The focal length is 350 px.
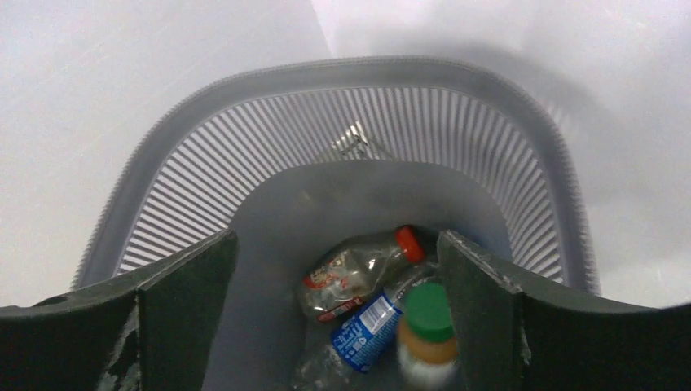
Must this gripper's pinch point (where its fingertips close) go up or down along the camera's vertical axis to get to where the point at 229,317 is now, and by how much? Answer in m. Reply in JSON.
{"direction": "down", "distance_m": 0.085}

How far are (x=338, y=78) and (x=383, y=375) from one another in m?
0.297

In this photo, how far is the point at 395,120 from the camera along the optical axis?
24.5cm

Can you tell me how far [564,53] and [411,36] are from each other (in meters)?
0.128

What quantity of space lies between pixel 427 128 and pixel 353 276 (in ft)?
0.684

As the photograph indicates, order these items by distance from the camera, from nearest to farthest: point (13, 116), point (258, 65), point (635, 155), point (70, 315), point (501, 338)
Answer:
point (70, 315), point (501, 338), point (635, 155), point (13, 116), point (258, 65)

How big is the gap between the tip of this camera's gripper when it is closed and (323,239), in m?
0.253

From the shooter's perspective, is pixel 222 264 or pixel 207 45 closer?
pixel 222 264

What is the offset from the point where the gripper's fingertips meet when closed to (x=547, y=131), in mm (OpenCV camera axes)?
(97, -48, 15)

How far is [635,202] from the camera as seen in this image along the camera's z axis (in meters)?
0.215

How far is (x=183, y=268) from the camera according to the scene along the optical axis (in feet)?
0.337

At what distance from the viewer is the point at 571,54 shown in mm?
179

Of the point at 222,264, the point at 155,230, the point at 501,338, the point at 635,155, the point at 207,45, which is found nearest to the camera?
the point at 501,338

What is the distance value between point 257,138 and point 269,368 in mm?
230

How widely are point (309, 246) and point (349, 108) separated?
0.193m

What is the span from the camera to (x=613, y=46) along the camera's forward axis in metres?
0.160

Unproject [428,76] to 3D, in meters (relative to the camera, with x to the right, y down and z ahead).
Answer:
(0.044, -0.068, 0.204)

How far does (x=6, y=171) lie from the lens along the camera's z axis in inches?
11.97

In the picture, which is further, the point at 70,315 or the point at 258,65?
the point at 258,65

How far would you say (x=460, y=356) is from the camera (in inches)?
4.80

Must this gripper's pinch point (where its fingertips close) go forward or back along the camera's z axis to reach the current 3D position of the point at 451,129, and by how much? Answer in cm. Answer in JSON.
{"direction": "forward", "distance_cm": 7.6}

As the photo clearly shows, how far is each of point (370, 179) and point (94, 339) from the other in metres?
0.268

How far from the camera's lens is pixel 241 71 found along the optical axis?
1.262 ft

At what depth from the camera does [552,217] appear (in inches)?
6.13

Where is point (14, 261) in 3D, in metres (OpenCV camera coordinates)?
(-0.345, 0.069, 0.358)

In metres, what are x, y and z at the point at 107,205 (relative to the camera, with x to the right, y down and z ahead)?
(-0.142, 0.007, 0.204)

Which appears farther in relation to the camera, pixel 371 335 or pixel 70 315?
pixel 371 335
